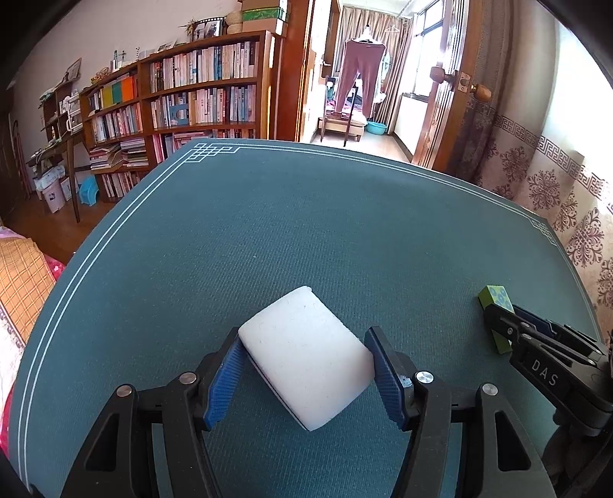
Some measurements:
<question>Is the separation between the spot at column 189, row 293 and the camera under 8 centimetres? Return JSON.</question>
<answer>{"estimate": false}</answer>
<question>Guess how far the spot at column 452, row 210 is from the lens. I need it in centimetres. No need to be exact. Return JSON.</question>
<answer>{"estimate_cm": 26}</answer>
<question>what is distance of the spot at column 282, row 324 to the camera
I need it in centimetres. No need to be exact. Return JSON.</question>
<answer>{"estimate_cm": 11}</answer>
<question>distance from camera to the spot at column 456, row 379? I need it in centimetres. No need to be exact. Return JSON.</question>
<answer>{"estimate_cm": 13}</answer>
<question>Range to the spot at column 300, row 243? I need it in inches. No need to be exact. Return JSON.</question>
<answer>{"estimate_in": 8}</answer>
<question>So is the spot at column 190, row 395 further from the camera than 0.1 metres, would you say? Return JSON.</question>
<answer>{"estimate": false}</answer>
